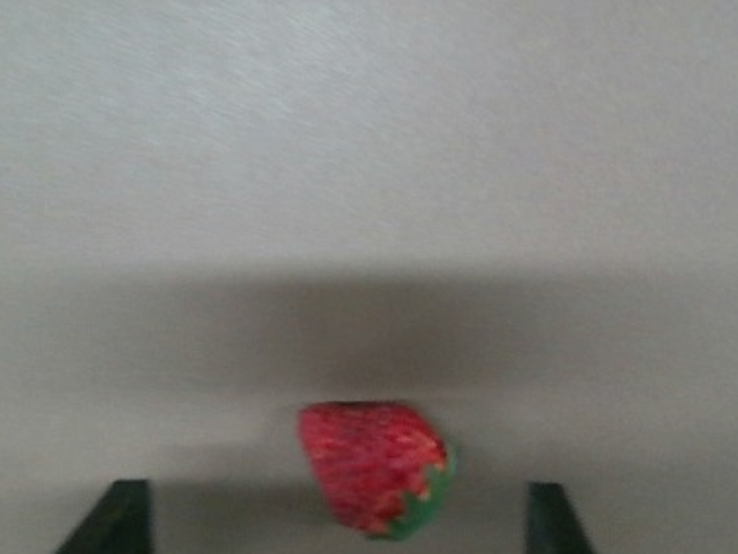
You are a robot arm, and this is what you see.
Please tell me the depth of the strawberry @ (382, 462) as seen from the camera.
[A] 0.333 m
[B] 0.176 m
[B] 0.176 m

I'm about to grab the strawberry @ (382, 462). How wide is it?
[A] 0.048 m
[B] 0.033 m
[B] 0.033 m

